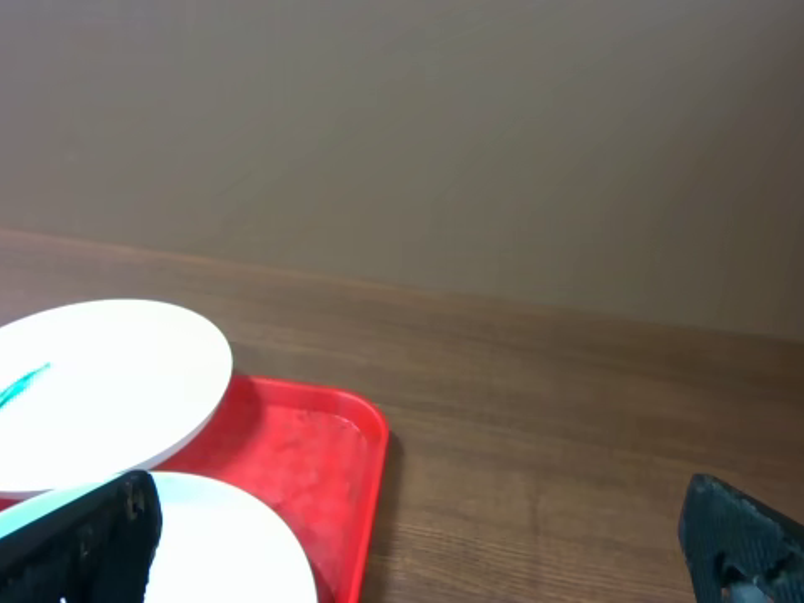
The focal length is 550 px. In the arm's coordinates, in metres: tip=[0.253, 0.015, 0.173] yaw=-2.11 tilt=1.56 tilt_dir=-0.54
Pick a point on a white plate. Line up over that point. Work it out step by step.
White plate: pixel (66, 394)
Spot straight below the gripper: below the image
Gap right in the image ≈ -0.229 m
Gap up in the image ≈ 0.239 m
Image right, in the arm's axes = (cos(yaw), sin(yaw)) = (cos(-2.11), sin(-2.11)) = (-0.513, -0.858)
Image up, in the arm's axes = (-sin(yaw), cos(yaw)) = (0.858, -0.513)
Move = gap right * image right + gap up * image up = -0.229 * (-0.513, -0.858) + 0.239 * (0.858, -0.513) = (0.323, 0.074) m
Target = tip + move = (0.253, 0.015) + (0.323, 0.074) = (0.576, 0.089) m
Distance to move = sqrt(0.323^2 + 0.074^2) = 0.331 m
Lined up already (within 0.02 m)? 0.331 >= 0.02, so no
